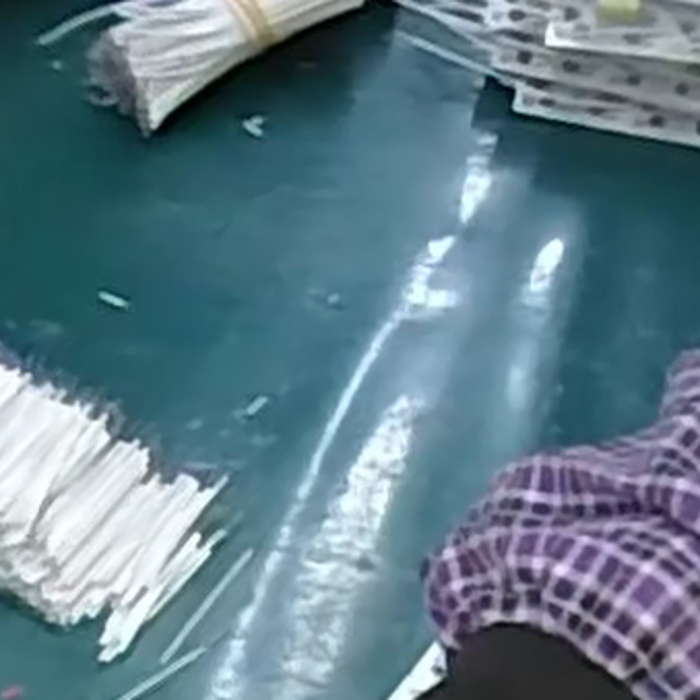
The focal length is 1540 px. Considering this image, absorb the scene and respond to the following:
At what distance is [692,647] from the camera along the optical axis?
275 mm

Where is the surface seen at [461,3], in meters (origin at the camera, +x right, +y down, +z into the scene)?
(0.036, -0.111, 0.509)

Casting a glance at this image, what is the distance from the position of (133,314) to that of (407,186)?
0.322ft

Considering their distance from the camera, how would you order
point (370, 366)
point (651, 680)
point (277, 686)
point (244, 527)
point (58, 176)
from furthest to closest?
point (58, 176) → point (370, 366) → point (244, 527) → point (277, 686) → point (651, 680)

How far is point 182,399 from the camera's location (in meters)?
0.407

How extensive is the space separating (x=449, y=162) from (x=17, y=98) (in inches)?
5.42

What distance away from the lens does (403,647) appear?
0.356m

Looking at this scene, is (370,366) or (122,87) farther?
(122,87)

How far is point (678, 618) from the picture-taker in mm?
276

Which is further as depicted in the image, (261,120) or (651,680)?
(261,120)

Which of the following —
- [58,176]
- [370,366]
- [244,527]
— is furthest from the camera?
[58,176]

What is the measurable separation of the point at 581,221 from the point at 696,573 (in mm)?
199

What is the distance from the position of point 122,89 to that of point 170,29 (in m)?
0.024

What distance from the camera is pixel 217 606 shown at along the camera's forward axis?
14.23 inches

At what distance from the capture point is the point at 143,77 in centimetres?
47.5

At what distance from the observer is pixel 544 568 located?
291 millimetres

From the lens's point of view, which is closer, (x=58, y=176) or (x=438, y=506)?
(x=438, y=506)

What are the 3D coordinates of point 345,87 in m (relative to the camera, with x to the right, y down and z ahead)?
(-0.001, -0.084, 0.504)

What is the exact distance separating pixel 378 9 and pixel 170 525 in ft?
0.695

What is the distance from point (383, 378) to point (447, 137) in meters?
0.110

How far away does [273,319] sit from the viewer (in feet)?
1.408

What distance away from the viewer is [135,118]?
0.486 meters

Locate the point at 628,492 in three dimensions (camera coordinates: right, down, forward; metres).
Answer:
(0.055, 0.028, 0.305)
